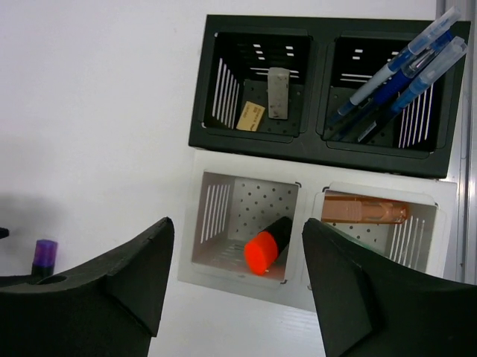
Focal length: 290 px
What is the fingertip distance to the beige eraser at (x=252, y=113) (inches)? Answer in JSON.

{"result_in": 7.6}

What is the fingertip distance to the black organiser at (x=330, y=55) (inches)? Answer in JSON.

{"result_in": 5.7}

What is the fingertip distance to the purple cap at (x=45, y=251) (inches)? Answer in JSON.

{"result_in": 14.7}

